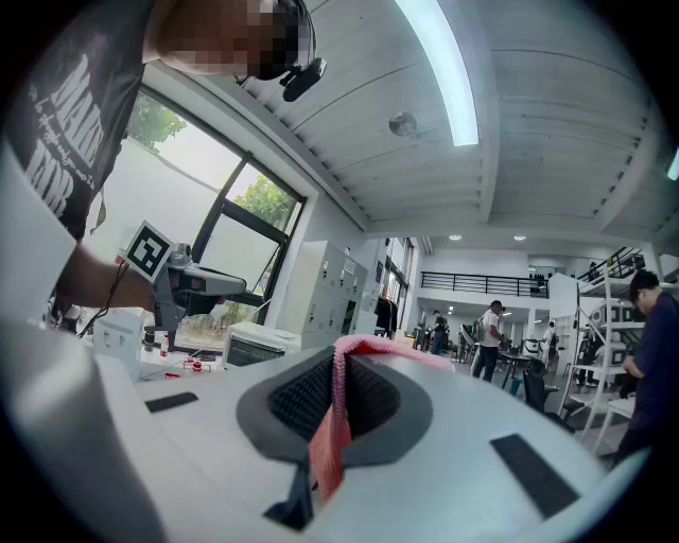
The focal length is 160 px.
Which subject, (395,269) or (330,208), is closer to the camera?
(330,208)

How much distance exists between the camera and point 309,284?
4.849 feet

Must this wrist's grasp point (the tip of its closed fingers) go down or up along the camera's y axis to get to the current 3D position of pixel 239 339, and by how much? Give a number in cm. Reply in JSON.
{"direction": "down", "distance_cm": 32.4}

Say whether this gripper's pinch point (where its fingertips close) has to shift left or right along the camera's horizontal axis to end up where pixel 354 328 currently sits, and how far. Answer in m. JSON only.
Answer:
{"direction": "right", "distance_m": 0.188}

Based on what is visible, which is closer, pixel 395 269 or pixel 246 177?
pixel 246 177

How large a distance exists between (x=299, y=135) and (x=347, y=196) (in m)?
1.06

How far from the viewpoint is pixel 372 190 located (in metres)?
2.08

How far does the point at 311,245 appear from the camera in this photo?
1.66 metres

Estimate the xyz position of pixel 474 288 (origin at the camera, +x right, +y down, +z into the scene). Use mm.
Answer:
(5133, 749, 5000)

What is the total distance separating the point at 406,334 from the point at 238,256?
5594mm

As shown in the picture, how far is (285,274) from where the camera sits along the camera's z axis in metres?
1.79

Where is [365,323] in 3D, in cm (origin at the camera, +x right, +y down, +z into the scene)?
(35.8, 76.0, 213.8)

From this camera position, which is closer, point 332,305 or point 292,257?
point 332,305

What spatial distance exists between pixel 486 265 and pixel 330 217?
21.220 ft

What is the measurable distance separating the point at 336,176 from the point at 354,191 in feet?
1.16

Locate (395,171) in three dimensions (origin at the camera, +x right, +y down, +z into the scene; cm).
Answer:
(65.3, -115.5, 165.4)

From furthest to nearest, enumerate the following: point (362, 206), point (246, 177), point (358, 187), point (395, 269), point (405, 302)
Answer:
point (405, 302) > point (395, 269) > point (362, 206) > point (358, 187) > point (246, 177)

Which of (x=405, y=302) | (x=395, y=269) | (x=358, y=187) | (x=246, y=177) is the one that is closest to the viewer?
(x=246, y=177)

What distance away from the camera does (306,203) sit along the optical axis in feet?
6.79

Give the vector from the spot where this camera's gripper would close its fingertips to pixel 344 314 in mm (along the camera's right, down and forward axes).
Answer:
(60, 470, 1703)

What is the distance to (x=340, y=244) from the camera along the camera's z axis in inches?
92.91

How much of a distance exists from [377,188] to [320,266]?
137.8 centimetres

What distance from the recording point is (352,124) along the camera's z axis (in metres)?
1.22

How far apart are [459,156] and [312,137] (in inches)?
61.43

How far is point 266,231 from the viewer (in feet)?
5.72

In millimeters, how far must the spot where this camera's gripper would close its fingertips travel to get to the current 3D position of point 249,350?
885

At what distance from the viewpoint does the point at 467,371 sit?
291.1cm
